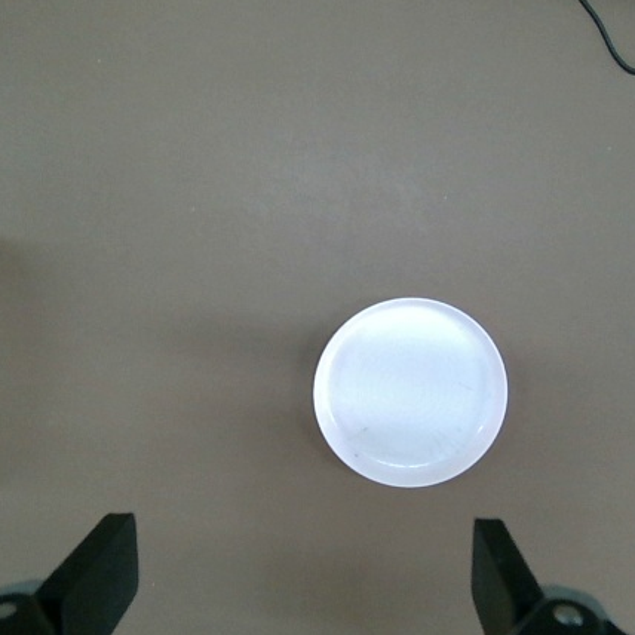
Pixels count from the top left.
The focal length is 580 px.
Is the plate seen at (411, 386) on the gripper's right or left side?
Options: right | left

right

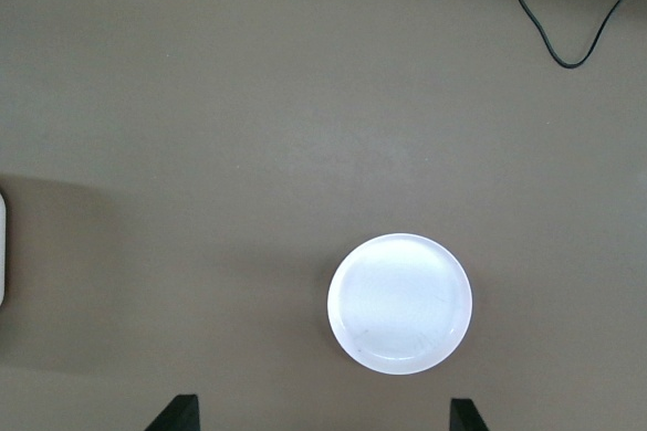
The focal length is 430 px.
Is the plate seen at (399, 301) on the gripper's right or left side?
Options: right | left

right

